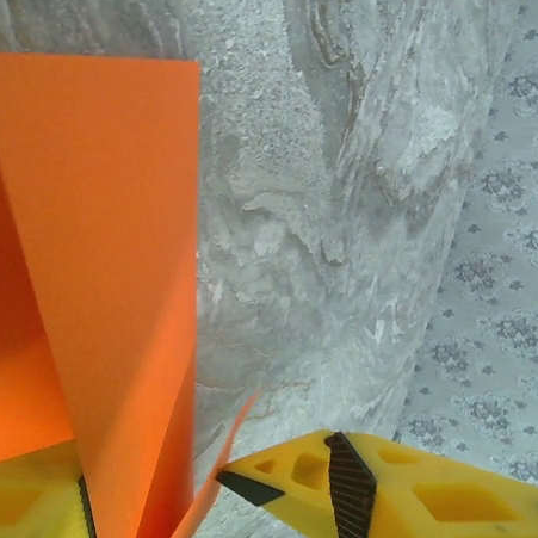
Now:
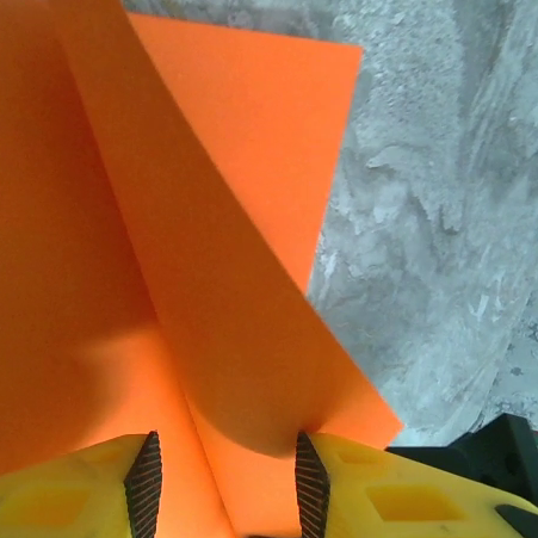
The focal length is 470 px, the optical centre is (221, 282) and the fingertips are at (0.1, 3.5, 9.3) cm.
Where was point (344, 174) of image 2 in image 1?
[222, 216]
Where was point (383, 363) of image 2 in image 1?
[283, 380]
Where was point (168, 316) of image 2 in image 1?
[59, 329]
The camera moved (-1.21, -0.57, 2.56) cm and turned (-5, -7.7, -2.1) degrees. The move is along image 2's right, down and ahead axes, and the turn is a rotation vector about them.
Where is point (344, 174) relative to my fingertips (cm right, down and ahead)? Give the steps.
In image 1: (222, 216)
Lens distortion: small
Corrected for the turn = (222, 216) rotated by (5, 7.7, 2.1) degrees = (289, 174)
Parallax in x = 289 − 344 = -55 px
Pixels from centre = 289 − 221 = 68 px
Depth = (focal length × move right − pixels from centre × move ahead) ÷ parallax = (470 × (-1.21) − 68 × 2.56) ÷ (-55) = (-568.7 − 174.08) ÷ (-55) = -742.78 ÷ (-55) = 13.5 cm
Right of the camera = (x − centre x) × depth ÷ focal length = (344 − 221) × 13.5 ÷ 470 = 3.5 cm
Down from the camera = (y − centre y) × depth ÷ focal length = (174 − 282) × 13.5 ÷ 470 = -3.1 cm
From the fingertips = (right, down, depth) − fingertips = (3.5, -3.1, 13.5) − (0.1, 3.5, 9.3) = (3.4, -6.6, 4.2) cm
Between the fingers? no
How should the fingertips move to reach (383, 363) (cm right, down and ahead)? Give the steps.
In image 1: (283, 380)
Lens distortion: small
Corrected for the turn = (283, 380) rotated by (5, 7.7, 2.1) degrees = (344, 343)
Parallax in x = 344 − 383 = -39 px
Pixels from centre = 344 − 221 = 123 px
Depth = (focal length × move right − pixels from centre × move ahead) ÷ parallax = (470 × (-1.21) − 123 × 2.56) ÷ (-39) = (-568.7 − 314.88) ÷ (-39) = -883.58 ÷ (-39) = 22.7 cm
Right of the camera = (x − centre x) × depth ÷ focal length = (383 − 221) × 22.7 ÷ 470 = 7.8 cm
Down from the camera = (y − centre y) × depth ÷ focal length = (363 − 282) × 22.7 ÷ 470 = 3.9 cm
From the fingertips = (right, down, depth) − fingertips = (7.8, 3.9, 22.7) − (0.1, 3.5, 9.3) = (7.7, 0.4, 13.4) cm
Between the fingers? no
